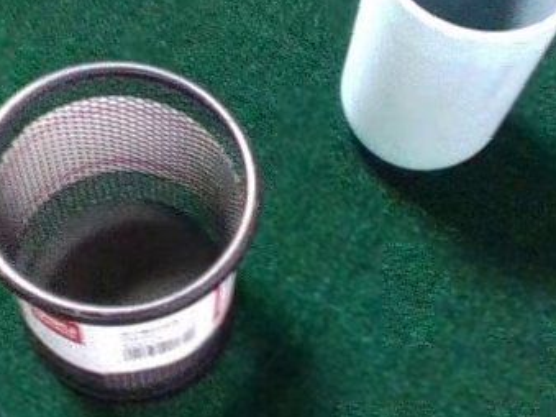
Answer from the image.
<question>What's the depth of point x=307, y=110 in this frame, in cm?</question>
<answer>43.2cm</answer>
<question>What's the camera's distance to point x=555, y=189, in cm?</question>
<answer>42.5cm</answer>
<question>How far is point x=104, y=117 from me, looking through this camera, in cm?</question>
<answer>33.6cm</answer>
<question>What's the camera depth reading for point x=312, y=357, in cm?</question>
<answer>38.1cm</answer>
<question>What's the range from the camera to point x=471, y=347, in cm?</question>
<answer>38.9cm</answer>
